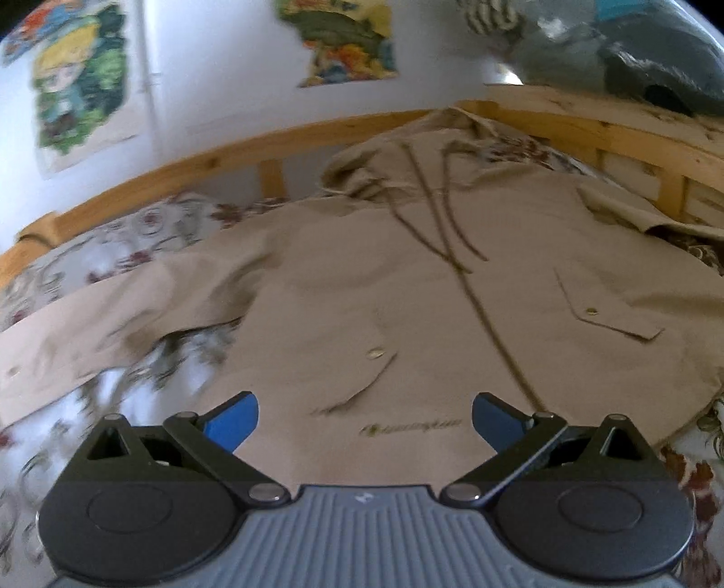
The distance between the lens and the small printed logo @ <410, 428> is 257 mm.
The distance of the floral sheet @ <113, 244> from the spot at pixel <206, 127> is about 314 mm.
Measured in 3D, the distance from the large beige hooded jacket @ <407, 281> to the wooden bed rail @ <226, 158> is 441 mm.
From the lens, the large beige hooded jacket @ <407, 281> is about 440 mm away.
Comparing how far the floral sheet @ <113, 244> and the spot at pixel <292, 36> are from the camera, the farther is the spot at pixel <292, 36>.
Measured in 3D, the distance from the small printed logo @ <410, 428> to the spot at pixel <562, 310> is 222 mm.
In the depth comparison of the spot at pixel <562, 310> and the wooden bed rail @ <226, 158>, the closer one is the spot at pixel <562, 310>.
The spot at pixel <618, 313> appears at a camera distance of 298 mm.
